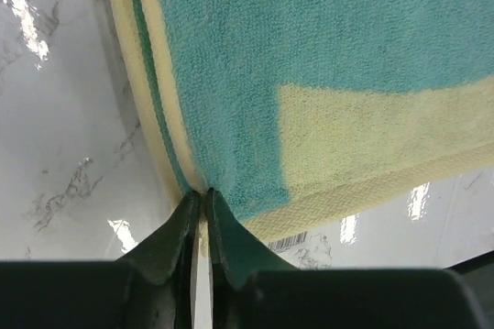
Relative to the gripper, the towel at <312, 71> is on the right.
The fingertips would come level with the towel at <312, 71> after a forward move of 1.4 inches.
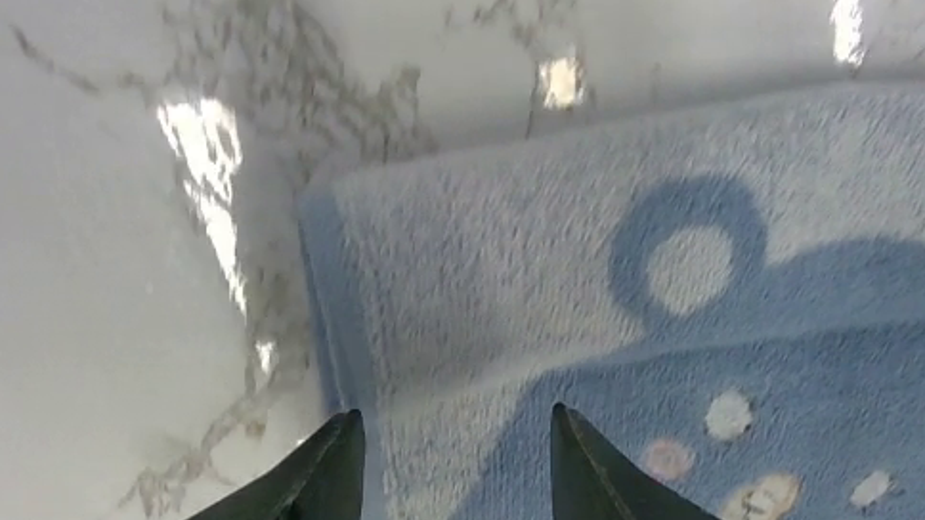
Relative to the gripper, the light blue towel at <836, 257> is on the right.
The fingertips would come level with the light blue towel at <836, 257> after a forward move of 1.8 inches.
